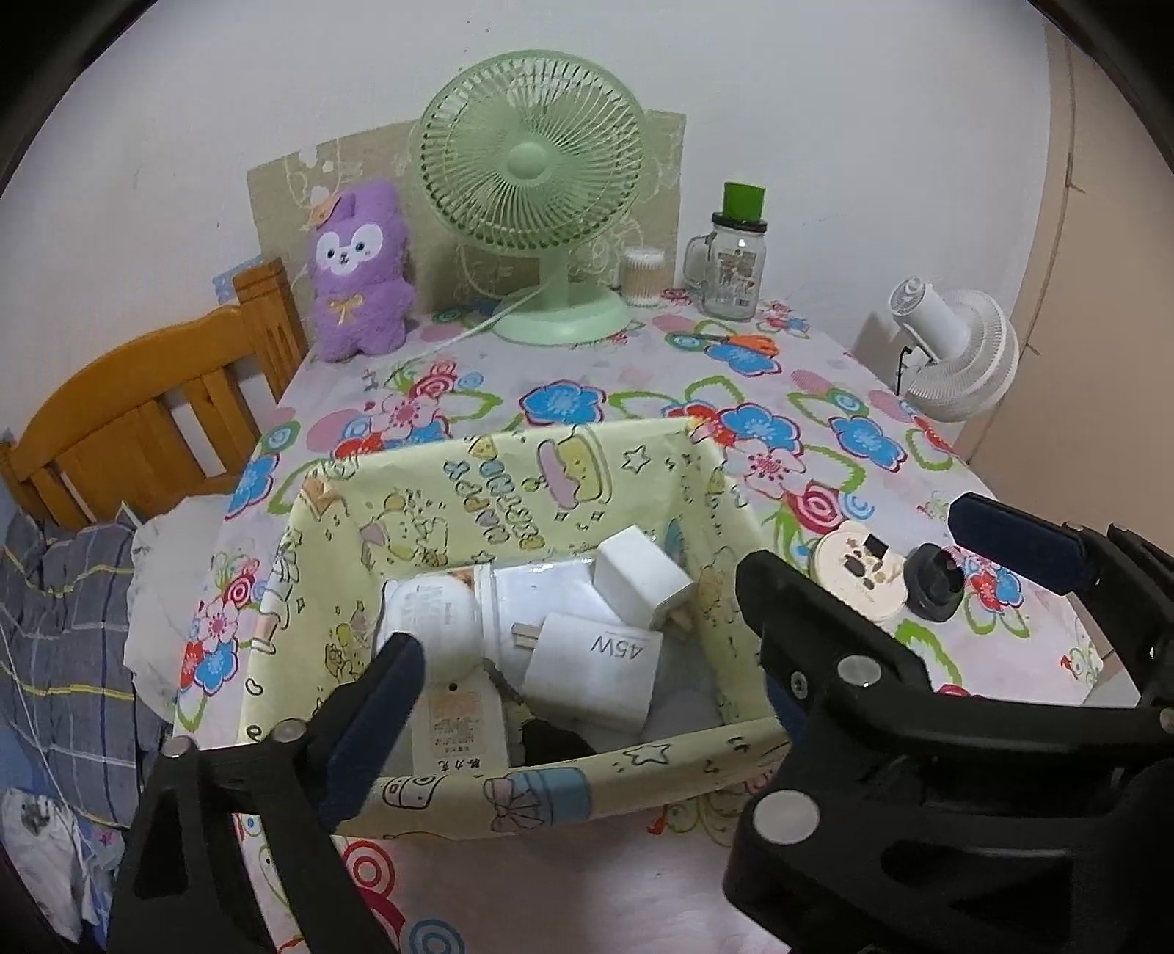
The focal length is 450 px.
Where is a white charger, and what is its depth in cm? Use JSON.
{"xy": [588, 671], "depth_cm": 18.8}
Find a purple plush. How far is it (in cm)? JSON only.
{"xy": [365, 299], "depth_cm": 43.0}
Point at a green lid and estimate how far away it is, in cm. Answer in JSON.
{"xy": [739, 200], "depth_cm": 42.7}
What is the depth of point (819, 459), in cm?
34.5
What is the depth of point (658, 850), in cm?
16.1
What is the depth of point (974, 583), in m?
0.252
